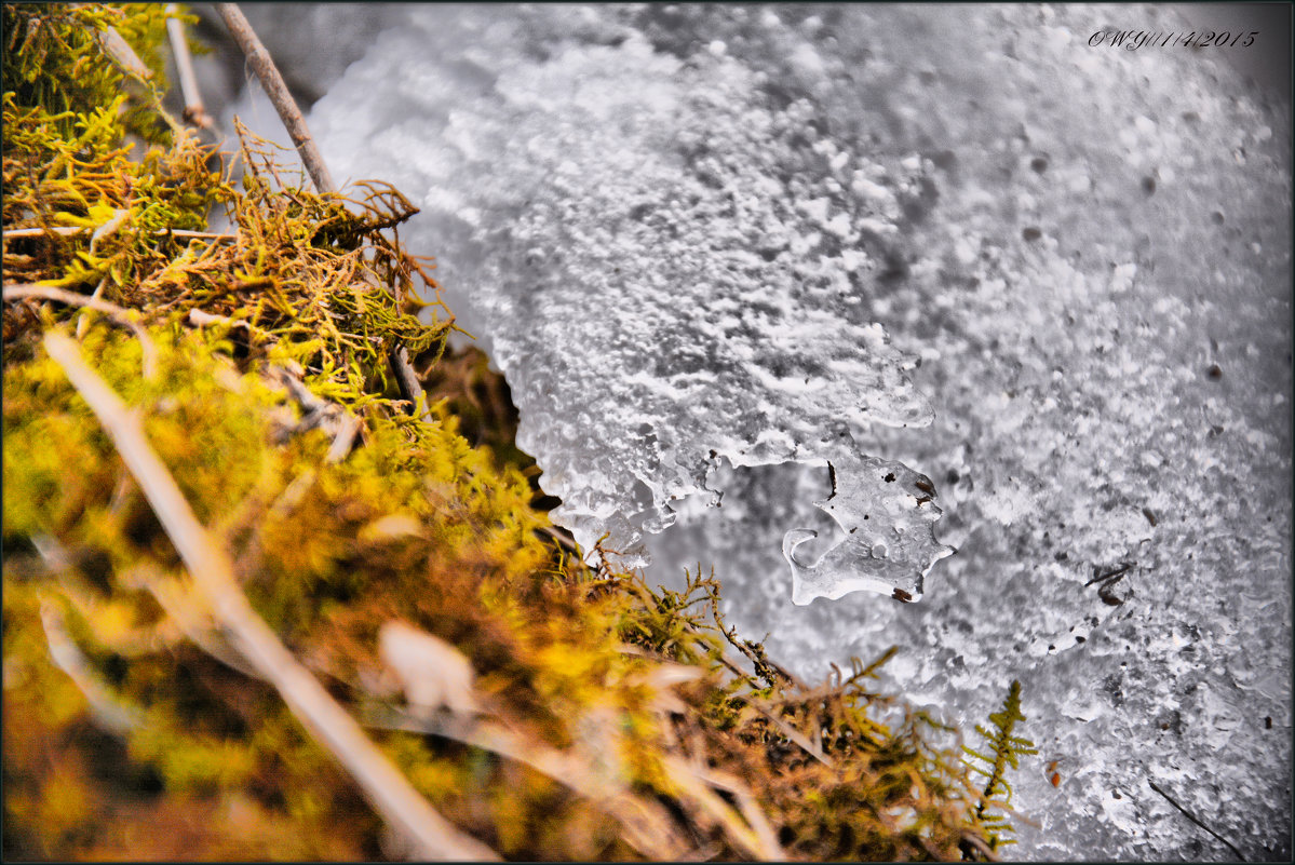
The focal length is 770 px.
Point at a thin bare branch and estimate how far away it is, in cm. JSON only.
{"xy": [84, 674], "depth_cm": 9.5}
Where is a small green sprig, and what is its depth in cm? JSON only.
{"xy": [997, 767], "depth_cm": 13.7}
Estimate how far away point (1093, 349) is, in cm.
18.1
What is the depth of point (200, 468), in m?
0.107
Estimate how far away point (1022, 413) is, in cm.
17.9
